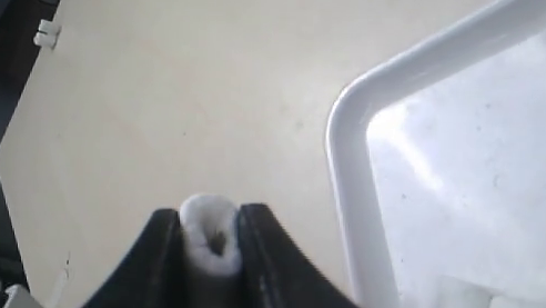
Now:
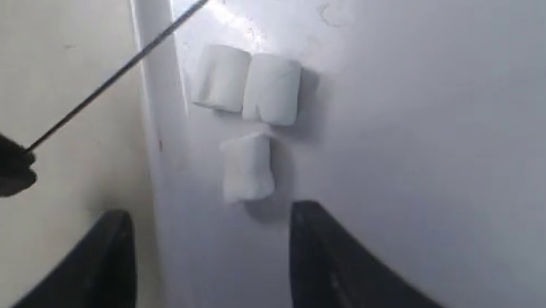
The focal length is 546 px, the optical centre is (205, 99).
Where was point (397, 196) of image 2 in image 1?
out of view
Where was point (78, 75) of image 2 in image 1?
hidden
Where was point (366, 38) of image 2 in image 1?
out of view
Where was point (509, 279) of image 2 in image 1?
out of view
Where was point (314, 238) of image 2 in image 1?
on the gripper
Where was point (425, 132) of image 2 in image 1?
out of view
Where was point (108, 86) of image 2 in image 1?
hidden
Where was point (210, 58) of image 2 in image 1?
[432, 279]
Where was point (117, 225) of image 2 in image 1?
on the gripper
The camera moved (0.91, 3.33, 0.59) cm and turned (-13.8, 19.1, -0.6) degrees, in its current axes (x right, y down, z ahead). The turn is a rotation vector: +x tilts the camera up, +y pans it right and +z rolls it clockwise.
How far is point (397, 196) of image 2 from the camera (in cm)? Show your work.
In image 1: out of view, so can't triangulate
Depth ≈ 19.4 cm
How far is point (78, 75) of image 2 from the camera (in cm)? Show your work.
In image 1: hidden, so can't triangulate
Depth ≈ 30.0 cm
